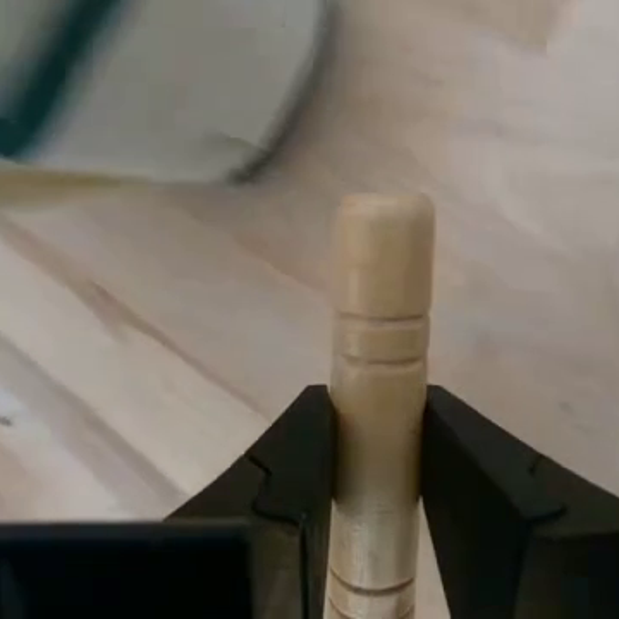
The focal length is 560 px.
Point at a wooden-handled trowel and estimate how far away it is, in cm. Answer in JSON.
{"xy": [379, 344], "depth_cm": 8.6}
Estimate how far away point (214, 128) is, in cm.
14.6
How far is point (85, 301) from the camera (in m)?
0.23
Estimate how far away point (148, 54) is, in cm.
11.3
